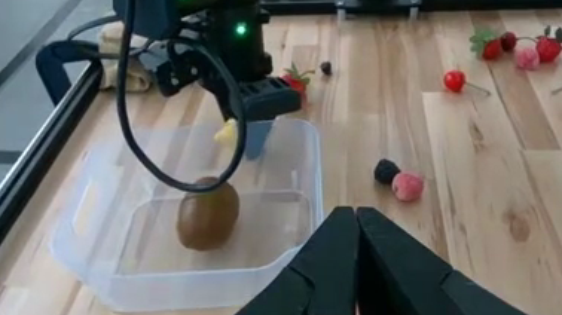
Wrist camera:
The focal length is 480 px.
Prompt: If this photo were rotated a full 360 degrees, would the brown kiwi end up to the right or left of the berry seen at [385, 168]?
Response: Left

Prompt: To get farther from the berry, which way should the gripper slide sideways in the camera's view, left or right?
Response: Left

Prompt: Sorting the berry and the brown kiwi by pixel row counted from the top, largest first, which ends up first in the list: the brown kiwi or the berry?
Response: The brown kiwi

Prompt: Quick one, camera's view: which side of the brown kiwi is farther from the gripper, left or right?
Response: Left

